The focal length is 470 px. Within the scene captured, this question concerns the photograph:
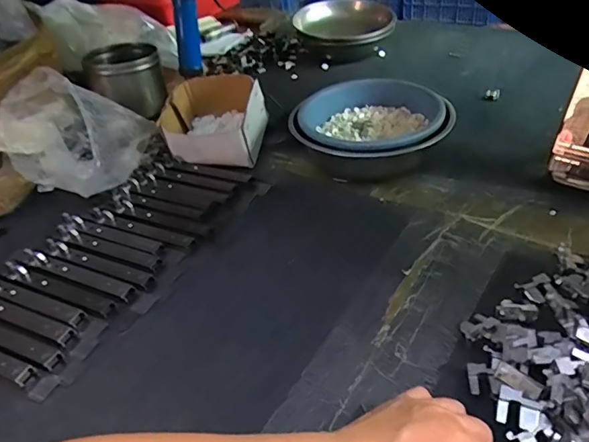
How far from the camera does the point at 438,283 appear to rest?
490mm

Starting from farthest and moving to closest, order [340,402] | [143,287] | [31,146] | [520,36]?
[520,36]
[31,146]
[143,287]
[340,402]

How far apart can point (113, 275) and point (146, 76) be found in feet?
1.44

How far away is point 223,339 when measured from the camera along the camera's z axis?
17.78 inches

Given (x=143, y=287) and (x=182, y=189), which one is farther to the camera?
(x=182, y=189)

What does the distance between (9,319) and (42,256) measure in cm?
9.4

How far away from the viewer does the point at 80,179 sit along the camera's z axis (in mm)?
572

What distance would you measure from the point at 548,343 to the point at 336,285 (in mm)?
201

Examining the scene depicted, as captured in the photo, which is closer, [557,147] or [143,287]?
[143,287]

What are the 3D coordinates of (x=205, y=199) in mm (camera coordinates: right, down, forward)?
(-120, -28, 633)

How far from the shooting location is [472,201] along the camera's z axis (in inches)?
23.43

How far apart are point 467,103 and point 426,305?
457 millimetres

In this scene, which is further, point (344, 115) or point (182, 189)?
point (344, 115)

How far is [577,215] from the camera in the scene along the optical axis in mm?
552

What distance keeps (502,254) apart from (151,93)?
661mm

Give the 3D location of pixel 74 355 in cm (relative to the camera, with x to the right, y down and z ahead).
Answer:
(-21.5, 13.0, 46.0)

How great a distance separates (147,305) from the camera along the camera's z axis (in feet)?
1.64

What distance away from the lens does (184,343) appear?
452 millimetres

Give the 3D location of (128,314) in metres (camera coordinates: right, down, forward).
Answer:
(-0.173, 0.097, 0.491)

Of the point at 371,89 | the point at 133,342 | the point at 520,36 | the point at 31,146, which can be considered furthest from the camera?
the point at 520,36

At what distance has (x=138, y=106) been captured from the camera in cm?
85.1

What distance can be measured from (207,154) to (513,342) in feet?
1.57

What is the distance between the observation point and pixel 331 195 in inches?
24.85
